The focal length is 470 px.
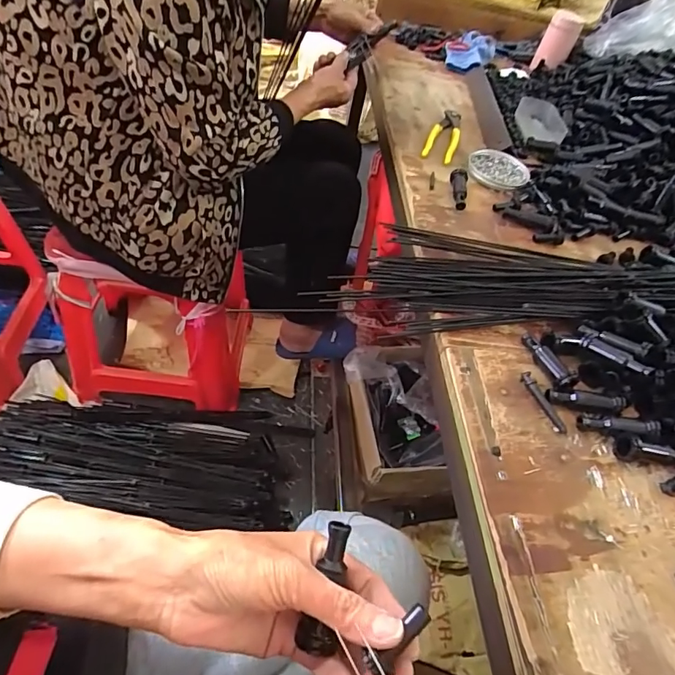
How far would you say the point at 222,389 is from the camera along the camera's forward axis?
1.161m

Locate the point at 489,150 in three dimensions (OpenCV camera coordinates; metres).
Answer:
(0.230, -0.282, 0.709)

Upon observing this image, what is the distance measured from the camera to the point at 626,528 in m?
0.370

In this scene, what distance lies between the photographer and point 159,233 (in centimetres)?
73.4

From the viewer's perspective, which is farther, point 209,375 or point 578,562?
point 209,375

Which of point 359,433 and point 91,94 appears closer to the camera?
point 91,94

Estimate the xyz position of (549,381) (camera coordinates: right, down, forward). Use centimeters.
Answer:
(20.1, 4.2, 44.6)

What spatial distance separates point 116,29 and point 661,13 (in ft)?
3.071

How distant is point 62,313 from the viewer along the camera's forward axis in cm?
100.2

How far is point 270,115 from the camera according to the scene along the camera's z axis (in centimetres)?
70.3

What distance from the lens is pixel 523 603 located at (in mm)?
320

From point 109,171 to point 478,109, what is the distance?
619 millimetres

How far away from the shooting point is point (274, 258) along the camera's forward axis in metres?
1.456

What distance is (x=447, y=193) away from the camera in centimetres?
63.8

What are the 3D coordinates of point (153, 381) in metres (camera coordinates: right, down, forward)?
(-0.411, 0.098, 1.047)

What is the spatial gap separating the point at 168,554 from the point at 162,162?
2.002ft

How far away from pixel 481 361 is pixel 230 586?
30.7cm

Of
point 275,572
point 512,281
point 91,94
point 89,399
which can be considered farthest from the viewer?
point 89,399

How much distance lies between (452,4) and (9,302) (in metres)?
1.317

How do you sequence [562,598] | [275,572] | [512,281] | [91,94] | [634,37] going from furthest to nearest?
[634,37] → [91,94] → [512,281] → [562,598] → [275,572]

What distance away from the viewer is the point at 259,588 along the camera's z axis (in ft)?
0.792

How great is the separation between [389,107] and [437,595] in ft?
3.088
